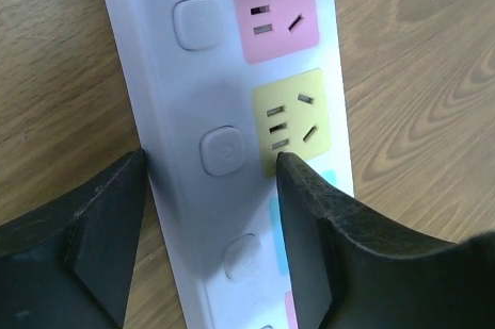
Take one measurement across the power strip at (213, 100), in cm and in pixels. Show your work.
Physical size ≈ 7.8 cm
Edges: (134, 119), (341, 70)
Size in the image = √((341 - 134)² + (119 - 70)²) = 213 px
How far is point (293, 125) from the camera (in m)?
0.151
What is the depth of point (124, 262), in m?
0.118
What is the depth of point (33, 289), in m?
0.064
